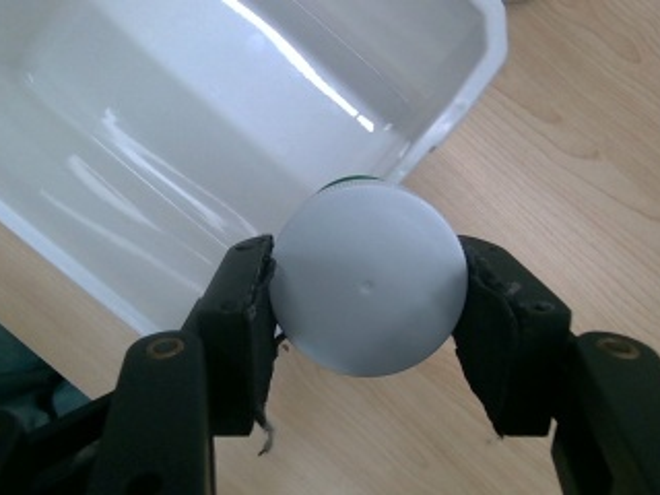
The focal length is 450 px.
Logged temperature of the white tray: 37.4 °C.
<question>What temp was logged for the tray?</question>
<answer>37.4 °C</answer>
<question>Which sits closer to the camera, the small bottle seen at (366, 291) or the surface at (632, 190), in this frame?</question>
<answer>small bottle seen at (366, 291)</answer>
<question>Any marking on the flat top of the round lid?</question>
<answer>There's a small dimple near the middle of it.</answer>
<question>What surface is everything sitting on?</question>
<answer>It's a light wood-grain tabletop.</answer>
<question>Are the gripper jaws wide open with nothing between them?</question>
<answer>No, they're holding something.</answer>
